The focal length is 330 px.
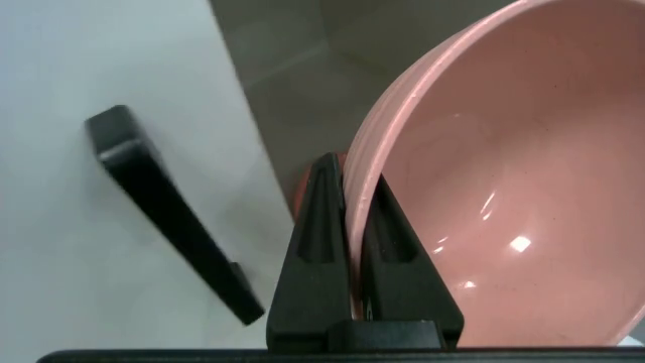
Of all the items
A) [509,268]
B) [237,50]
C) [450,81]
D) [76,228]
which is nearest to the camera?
[76,228]

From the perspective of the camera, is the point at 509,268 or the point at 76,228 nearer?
the point at 76,228

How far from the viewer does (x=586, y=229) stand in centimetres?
15.9

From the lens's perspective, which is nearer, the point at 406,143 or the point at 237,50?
the point at 406,143

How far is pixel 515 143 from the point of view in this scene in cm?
15.6

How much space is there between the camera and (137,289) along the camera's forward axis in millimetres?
115

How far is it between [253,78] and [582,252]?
0.590 m

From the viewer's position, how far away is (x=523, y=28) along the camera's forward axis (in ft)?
0.373

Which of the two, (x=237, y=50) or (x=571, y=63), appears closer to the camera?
(x=571, y=63)

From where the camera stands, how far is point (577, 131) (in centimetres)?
14.9

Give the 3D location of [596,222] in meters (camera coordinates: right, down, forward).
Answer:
(0.132, 0.017, 0.158)

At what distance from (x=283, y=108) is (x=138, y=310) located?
48.5 cm

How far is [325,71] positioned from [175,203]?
591 mm

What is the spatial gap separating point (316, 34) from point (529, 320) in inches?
25.25

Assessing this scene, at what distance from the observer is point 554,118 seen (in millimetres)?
148

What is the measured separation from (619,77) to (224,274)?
0.172m

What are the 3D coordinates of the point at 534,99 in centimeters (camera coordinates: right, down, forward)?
(9.1, -3.8, 14.2)

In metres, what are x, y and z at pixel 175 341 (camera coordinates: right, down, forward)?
(-0.063, 0.065, 0.139)

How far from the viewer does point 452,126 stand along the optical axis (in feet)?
0.472

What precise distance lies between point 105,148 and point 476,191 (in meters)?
0.153

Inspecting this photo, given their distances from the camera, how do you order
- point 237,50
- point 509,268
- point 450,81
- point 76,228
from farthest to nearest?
1. point 237,50
2. point 509,268
3. point 450,81
4. point 76,228

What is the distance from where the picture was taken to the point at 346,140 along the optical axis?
49.6 centimetres

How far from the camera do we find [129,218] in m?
0.100
